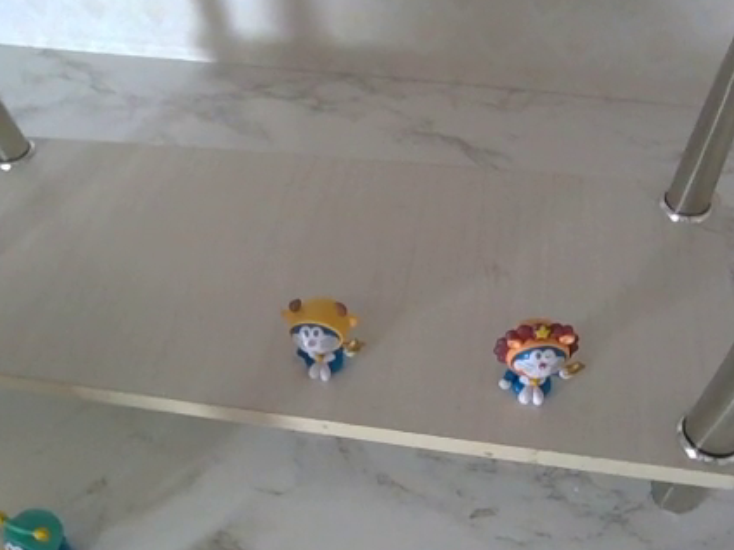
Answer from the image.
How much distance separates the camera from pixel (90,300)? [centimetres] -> about 40.1cm
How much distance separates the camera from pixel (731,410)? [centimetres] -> about 28.4cm
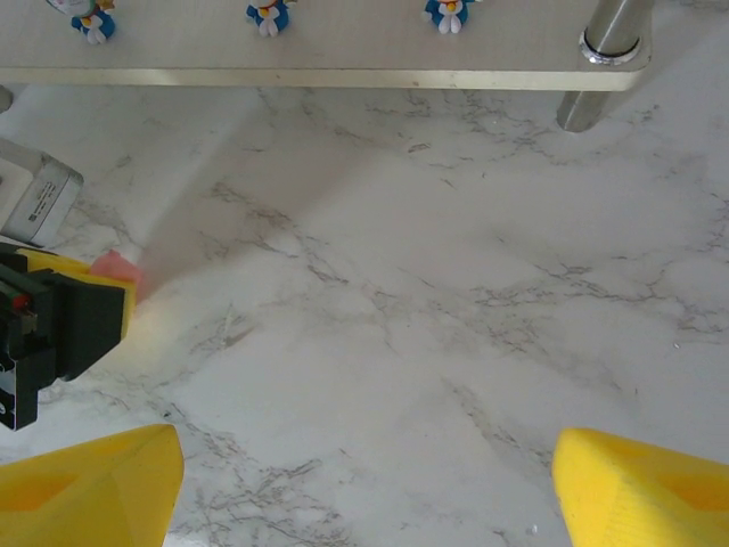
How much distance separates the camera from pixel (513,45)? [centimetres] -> about 24.5cm
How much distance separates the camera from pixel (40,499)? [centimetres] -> about 6.9cm
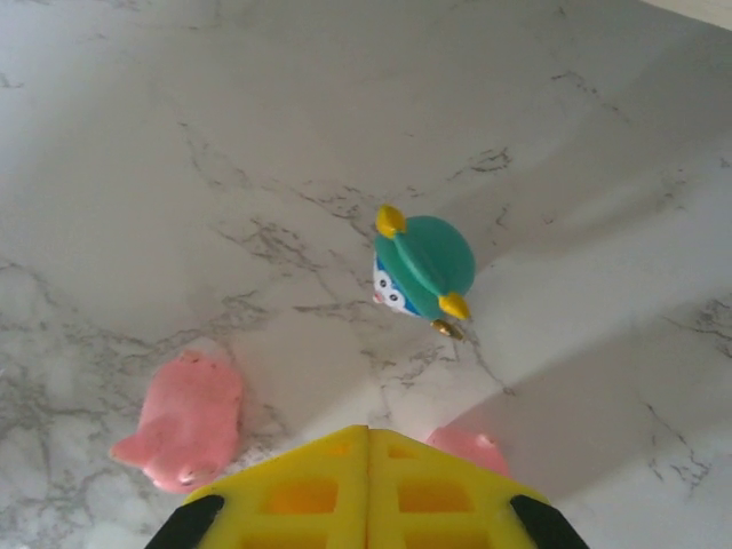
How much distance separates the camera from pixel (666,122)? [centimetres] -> about 14.6cm
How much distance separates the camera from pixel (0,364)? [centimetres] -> about 17.7cm
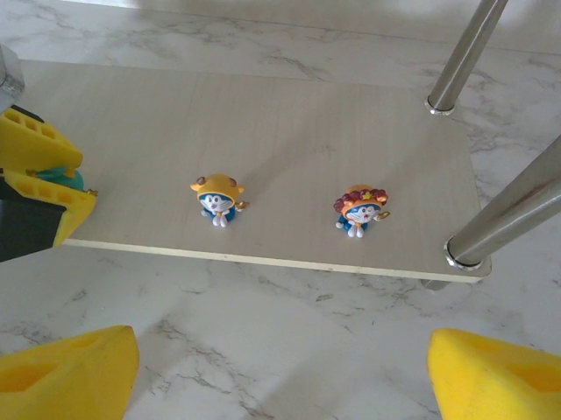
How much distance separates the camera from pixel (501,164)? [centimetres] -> about 38.8cm
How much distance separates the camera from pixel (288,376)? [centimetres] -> about 28.5cm
